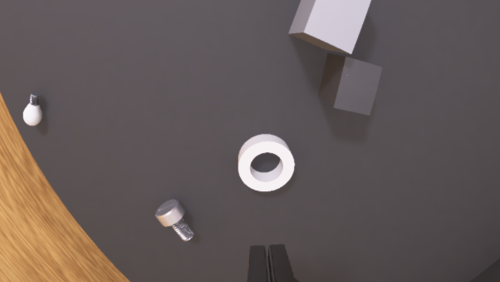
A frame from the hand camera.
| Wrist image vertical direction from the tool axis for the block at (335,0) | Up. |
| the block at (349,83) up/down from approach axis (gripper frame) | 8.2 cm up. |
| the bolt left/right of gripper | Left. |
